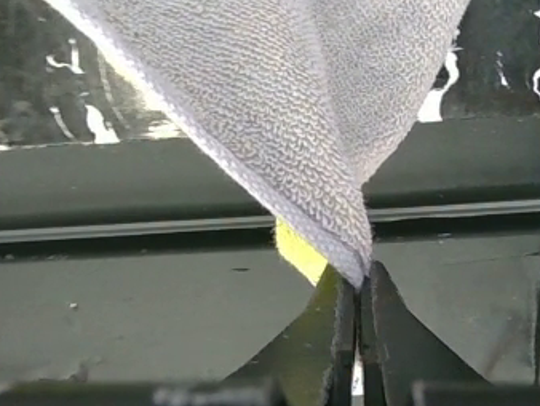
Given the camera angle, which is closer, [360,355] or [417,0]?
[360,355]

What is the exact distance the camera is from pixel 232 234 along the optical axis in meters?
0.23

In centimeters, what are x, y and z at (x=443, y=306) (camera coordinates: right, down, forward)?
(6.4, 3.8, 22.7)

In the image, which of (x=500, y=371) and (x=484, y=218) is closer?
(x=484, y=218)

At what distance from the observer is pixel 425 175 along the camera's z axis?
0.689ft

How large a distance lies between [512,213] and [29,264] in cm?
17.6

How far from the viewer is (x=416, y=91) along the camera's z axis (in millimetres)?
168

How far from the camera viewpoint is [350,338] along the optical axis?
0.318 ft

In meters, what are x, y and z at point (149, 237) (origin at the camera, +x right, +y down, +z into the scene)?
(-0.043, 0.012, 0.236)

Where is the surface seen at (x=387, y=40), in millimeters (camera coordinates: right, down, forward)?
(31, -44, 165)

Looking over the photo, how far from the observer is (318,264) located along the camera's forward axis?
0.466ft

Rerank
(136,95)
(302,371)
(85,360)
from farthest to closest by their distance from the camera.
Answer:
1. (85,360)
2. (136,95)
3. (302,371)

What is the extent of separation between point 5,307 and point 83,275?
0.04 meters

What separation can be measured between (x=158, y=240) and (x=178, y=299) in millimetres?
24

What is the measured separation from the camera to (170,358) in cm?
25.4

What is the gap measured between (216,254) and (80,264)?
50 millimetres

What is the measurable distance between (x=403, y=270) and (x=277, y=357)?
5.48 inches

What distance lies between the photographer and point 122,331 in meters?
0.25

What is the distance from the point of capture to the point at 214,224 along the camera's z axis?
23.2cm

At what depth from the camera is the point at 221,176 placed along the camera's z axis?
0.719ft

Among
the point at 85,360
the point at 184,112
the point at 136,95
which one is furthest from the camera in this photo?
the point at 85,360

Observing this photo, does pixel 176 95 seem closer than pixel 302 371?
No

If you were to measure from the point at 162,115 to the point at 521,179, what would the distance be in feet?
0.41
